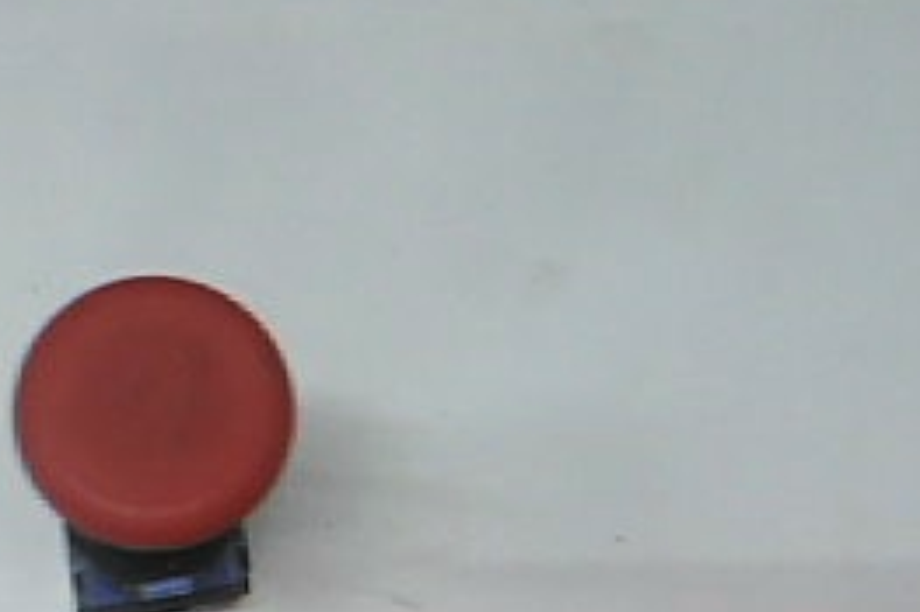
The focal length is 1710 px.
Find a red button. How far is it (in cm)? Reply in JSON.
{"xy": [152, 386], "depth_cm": 23.7}
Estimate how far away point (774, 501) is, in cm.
32.4
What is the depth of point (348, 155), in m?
0.331
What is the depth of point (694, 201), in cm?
33.8
